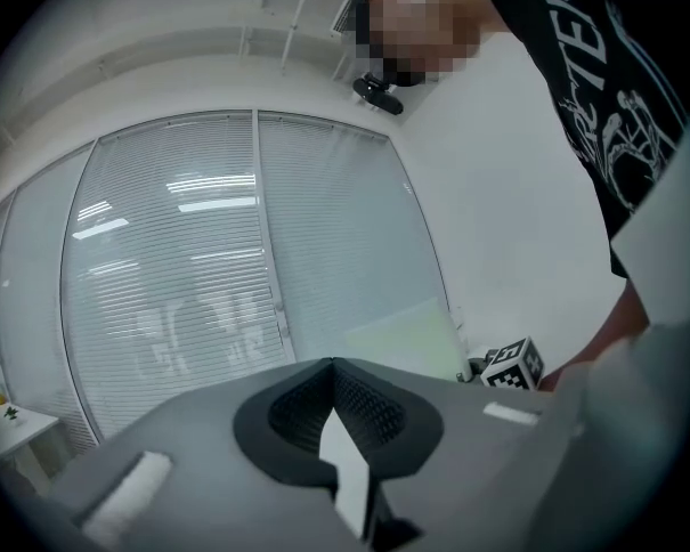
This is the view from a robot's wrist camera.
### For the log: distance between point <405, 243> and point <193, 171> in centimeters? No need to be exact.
123

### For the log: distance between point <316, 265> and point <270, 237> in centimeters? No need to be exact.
23

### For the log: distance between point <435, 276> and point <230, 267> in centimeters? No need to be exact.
121

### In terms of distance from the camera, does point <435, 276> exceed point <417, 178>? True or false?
false

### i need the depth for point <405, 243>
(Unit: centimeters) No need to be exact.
106

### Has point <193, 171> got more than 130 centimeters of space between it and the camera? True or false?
false

